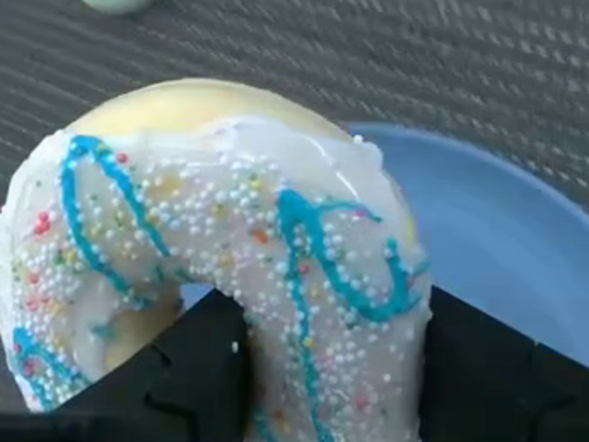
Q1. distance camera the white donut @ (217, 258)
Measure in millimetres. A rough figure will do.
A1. 86 millimetres.

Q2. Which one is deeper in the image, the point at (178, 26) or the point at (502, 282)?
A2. The point at (178, 26).

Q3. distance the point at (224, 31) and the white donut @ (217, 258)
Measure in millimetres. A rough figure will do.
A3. 148 millimetres.

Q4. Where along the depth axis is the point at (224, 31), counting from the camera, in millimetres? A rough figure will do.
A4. 210 millimetres.

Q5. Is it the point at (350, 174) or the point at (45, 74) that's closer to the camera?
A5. The point at (350, 174).

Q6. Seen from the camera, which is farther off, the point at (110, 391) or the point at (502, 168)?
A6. The point at (502, 168).

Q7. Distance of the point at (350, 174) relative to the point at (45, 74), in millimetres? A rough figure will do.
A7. 194 millimetres.

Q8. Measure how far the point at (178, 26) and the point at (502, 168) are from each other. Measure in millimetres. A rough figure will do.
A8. 135 millimetres.

